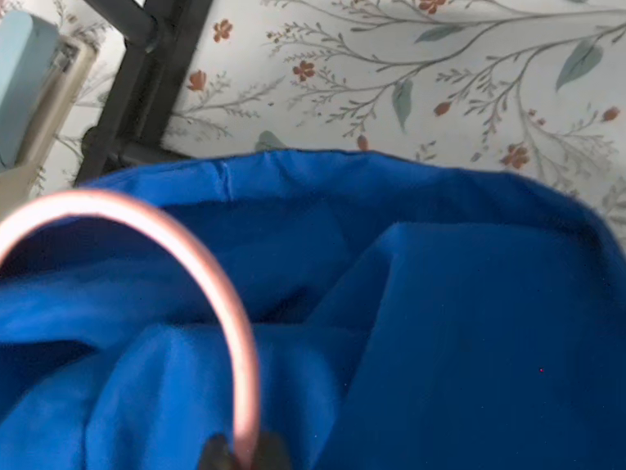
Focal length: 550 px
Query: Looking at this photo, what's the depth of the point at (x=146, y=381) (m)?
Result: Around 0.120 meters.
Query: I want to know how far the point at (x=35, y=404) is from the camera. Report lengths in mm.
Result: About 123 millimeters from the camera.
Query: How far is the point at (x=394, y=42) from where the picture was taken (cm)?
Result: About 34.7 centimeters.
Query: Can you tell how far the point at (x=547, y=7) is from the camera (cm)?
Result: Its depth is about 32.6 centimeters.
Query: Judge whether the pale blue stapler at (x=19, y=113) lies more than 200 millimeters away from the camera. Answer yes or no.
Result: Yes.
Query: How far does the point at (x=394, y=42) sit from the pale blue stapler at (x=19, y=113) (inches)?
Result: Close to 10.6 inches.
